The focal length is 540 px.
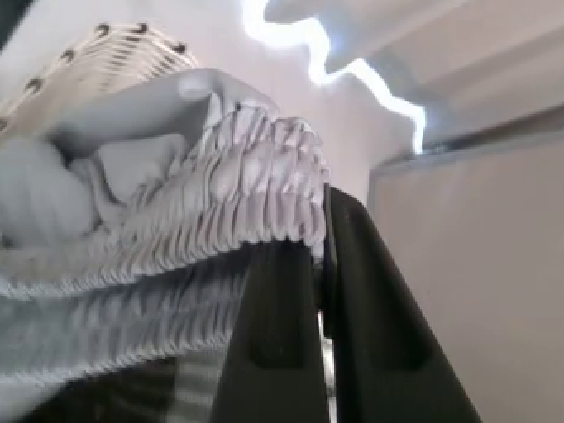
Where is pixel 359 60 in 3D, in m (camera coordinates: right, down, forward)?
(0.171, -0.337, 1.205)

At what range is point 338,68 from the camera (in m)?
1.231

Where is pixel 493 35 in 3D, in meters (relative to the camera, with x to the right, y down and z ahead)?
(0.435, -0.363, 1.121)

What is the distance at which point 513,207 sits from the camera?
1.035 metres

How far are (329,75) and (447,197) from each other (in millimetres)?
385

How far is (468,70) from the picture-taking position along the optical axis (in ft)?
4.062

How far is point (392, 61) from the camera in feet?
4.123

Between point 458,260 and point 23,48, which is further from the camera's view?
point 458,260

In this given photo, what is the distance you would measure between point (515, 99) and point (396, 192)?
357 millimetres

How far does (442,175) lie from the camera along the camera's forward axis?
1.166 metres

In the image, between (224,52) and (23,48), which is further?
(224,52)

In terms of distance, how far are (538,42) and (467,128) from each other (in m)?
0.281

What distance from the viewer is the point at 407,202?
3.928ft

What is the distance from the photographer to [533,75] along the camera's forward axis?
3.946ft

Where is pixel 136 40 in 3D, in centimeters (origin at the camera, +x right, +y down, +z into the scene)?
(-12.5, -14.6, 45.5)

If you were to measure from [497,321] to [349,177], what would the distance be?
0.451 m

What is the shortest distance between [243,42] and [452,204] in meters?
0.544

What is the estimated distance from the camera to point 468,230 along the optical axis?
1.077 metres

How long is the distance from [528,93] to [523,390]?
678mm

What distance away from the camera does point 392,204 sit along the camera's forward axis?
1222 millimetres
